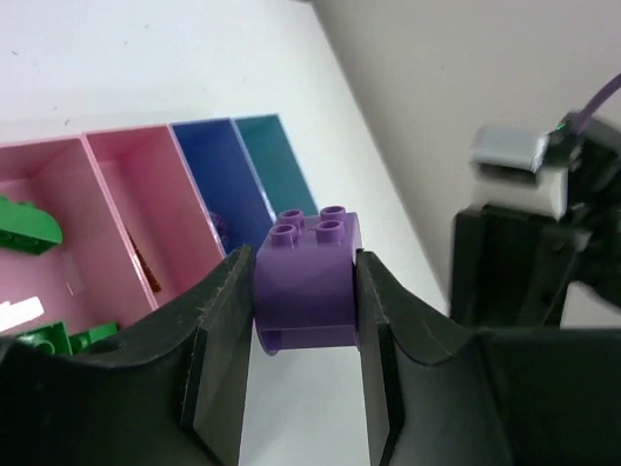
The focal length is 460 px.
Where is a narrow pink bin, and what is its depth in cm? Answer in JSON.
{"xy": [159, 205], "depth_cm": 38.9}
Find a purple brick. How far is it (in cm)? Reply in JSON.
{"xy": [305, 307], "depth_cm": 13.8}
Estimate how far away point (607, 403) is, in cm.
3.0
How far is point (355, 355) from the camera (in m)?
0.571
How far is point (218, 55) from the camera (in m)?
0.558
